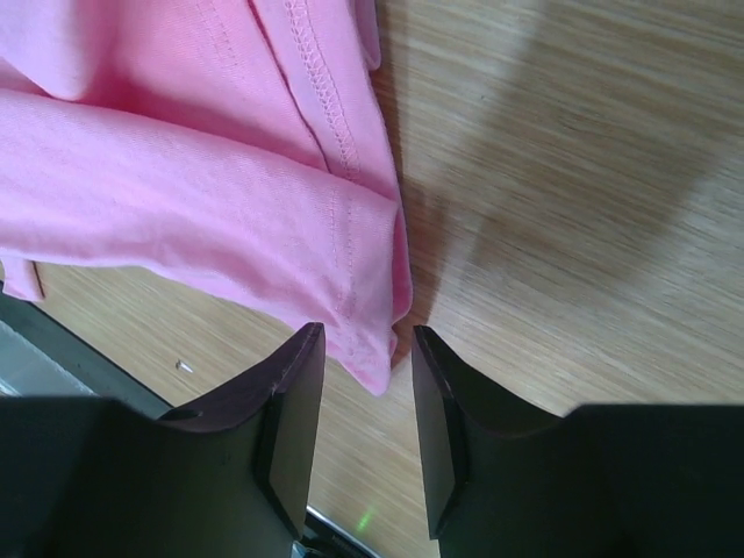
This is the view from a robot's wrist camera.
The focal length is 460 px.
Q: lateral offset of the cloth at pixel <198, 142> from the end effector's fingertips. 6.0cm to the left.
Robot, how far forward along the approach axis is the cloth at pixel <198, 142> from your fingertips? 5.9cm.
